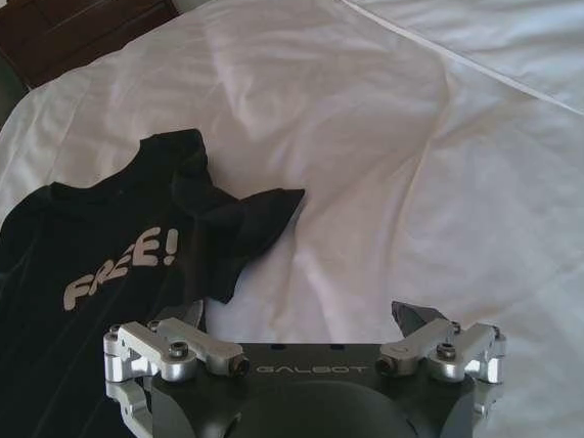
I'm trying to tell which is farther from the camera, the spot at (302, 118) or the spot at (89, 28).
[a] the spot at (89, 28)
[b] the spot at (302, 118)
a
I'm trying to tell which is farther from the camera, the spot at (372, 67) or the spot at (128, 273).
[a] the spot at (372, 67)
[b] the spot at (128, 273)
a
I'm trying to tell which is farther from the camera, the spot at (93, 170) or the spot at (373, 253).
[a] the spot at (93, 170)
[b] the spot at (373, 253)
a
